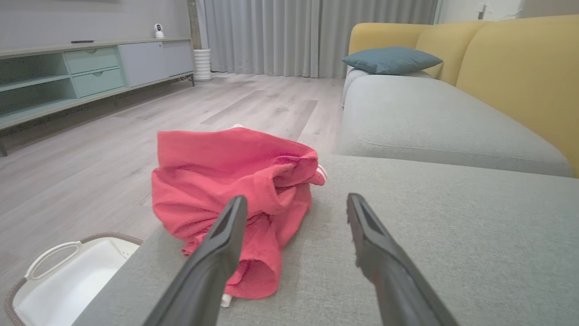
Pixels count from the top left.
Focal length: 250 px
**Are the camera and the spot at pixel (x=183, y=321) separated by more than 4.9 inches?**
Nope.

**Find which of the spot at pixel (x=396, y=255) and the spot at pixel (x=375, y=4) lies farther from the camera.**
The spot at pixel (x=375, y=4).

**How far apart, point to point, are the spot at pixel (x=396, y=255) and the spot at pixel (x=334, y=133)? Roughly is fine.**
65 inches.

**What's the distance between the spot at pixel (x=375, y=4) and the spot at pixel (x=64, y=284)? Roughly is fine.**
153 inches.

